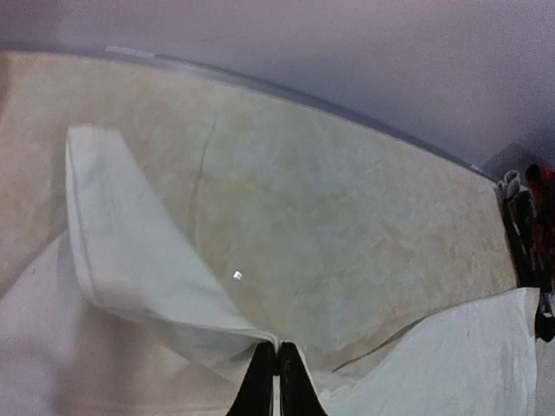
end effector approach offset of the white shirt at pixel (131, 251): 1.9 in
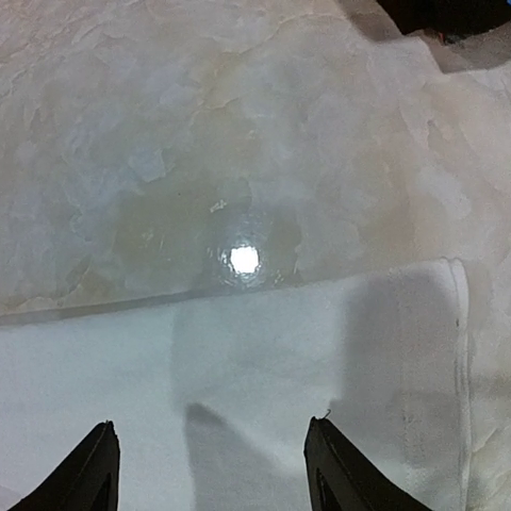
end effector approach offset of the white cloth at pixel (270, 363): 1.5 in
